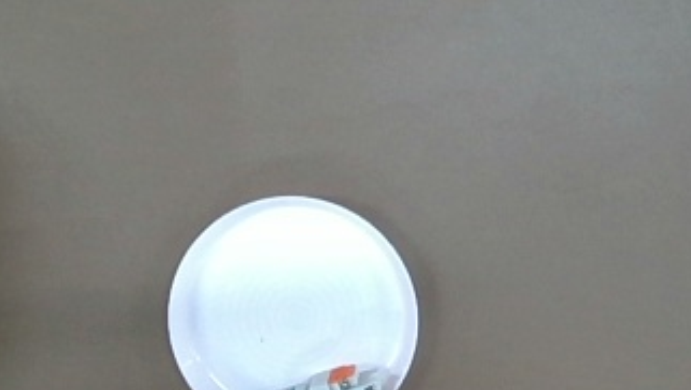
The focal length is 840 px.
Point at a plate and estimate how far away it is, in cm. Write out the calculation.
Location: (291, 289)
Edge pixels: (168, 318), (416, 318)
Apparent size = 416 - 168 = 248 px
Actual size ~ 18.2 cm
Distance from the camera = focal length * actual size / apparent size = 840 * 18.2 / 248 = 61.6 cm
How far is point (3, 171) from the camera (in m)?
0.619
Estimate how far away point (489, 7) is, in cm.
59.5
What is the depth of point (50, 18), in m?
0.602
